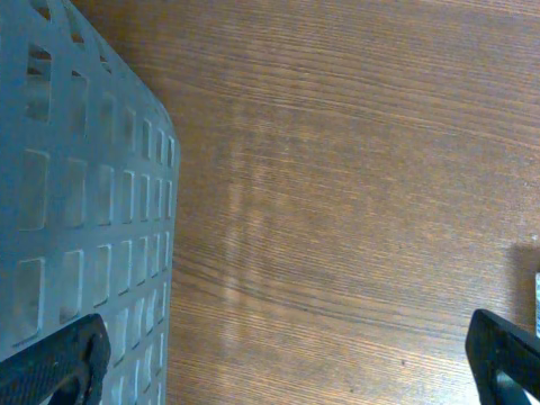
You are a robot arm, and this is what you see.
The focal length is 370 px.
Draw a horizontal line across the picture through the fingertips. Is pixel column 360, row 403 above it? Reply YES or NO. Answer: NO
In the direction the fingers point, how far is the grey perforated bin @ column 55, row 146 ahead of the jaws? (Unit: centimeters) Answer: 5.7
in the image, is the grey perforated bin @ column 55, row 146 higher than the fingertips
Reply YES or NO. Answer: YES
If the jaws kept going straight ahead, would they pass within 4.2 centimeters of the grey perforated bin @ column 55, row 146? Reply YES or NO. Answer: NO
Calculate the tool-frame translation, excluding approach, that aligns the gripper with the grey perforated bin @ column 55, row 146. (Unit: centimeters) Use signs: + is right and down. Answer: (-8.5, -3.3)
